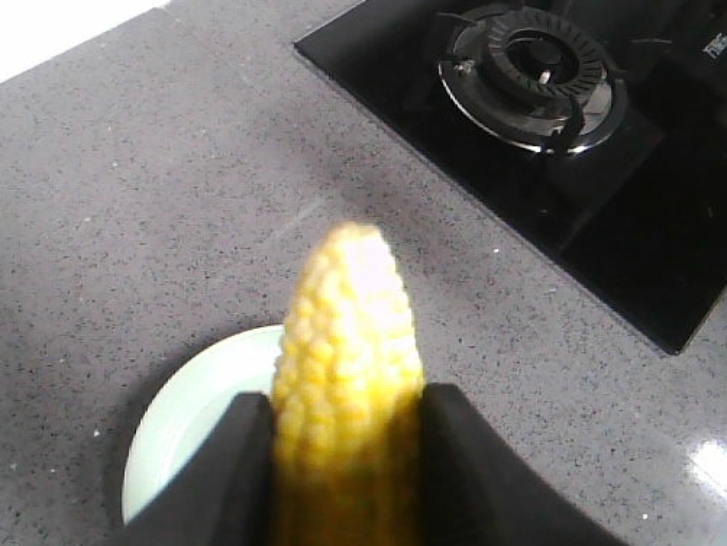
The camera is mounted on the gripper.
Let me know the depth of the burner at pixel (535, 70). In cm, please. About 63 centimeters from the camera.
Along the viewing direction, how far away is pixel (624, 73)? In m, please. About 0.70 meters from the camera.
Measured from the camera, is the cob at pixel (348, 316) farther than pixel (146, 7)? no
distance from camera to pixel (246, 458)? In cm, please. Its depth is about 9 centimeters.
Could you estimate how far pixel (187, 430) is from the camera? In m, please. Looks like 0.43 meters.
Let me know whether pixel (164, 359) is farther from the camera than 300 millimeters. yes
